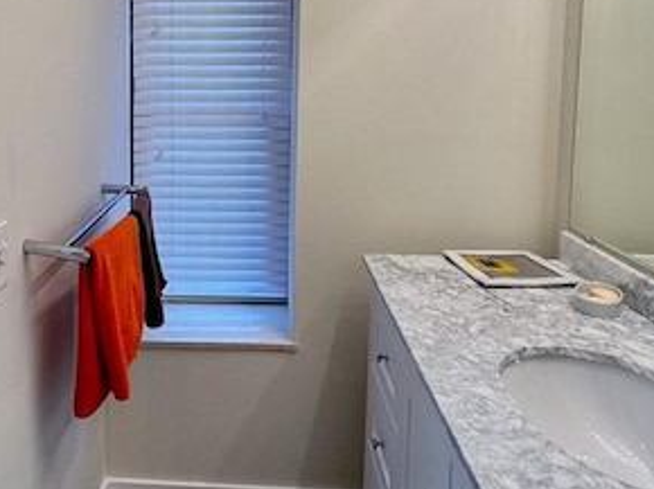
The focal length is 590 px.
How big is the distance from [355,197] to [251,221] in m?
0.47

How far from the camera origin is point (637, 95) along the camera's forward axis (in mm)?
1609

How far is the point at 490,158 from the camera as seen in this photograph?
6.38ft

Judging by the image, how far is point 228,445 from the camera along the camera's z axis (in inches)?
83.5

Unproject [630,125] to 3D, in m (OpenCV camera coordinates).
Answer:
(0.73, -0.32, 1.65)

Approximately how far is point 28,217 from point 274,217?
3.67 ft

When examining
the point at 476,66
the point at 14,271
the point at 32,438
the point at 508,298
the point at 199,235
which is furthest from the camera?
the point at 199,235

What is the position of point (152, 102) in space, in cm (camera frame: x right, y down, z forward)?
(-64, -52, 204)

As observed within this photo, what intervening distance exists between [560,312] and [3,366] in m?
1.21

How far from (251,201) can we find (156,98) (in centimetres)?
52

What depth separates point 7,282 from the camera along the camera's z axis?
1.09m

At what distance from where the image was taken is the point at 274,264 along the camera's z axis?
226 cm

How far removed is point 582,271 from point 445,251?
0.36 meters

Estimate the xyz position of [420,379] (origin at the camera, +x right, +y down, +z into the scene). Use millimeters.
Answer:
(157, 241, 1238)

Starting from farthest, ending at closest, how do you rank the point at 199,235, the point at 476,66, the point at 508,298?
1. the point at 199,235
2. the point at 476,66
3. the point at 508,298

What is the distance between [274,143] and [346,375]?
2.69ft

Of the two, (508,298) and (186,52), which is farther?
(186,52)

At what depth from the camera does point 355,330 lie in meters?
2.05

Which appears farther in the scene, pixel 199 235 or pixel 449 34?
pixel 199 235

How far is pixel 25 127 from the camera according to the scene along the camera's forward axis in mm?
1128

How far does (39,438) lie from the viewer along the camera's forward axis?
54.8 inches

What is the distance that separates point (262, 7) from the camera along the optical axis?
2.01 m

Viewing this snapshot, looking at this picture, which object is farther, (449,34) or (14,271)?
(449,34)
